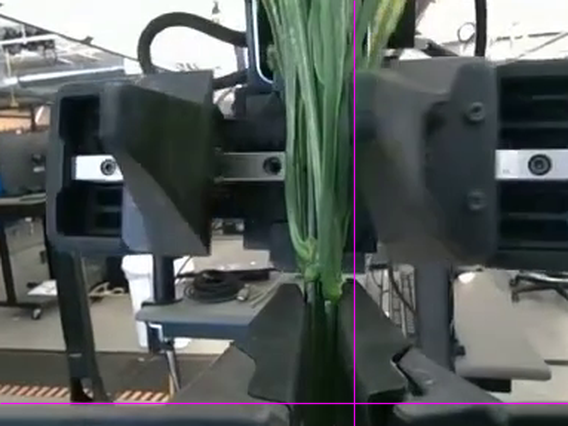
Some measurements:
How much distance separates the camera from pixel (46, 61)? 17.3 ft
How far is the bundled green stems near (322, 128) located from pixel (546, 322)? 11.7 ft
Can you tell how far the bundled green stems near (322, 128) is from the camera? 0.3 ft
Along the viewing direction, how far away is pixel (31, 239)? 15.3 ft
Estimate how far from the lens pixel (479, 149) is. 0.4 ft
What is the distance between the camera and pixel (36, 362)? 9.6 ft
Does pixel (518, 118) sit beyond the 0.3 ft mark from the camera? yes
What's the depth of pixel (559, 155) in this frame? 0.4 ft
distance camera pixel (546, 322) 10.4 ft
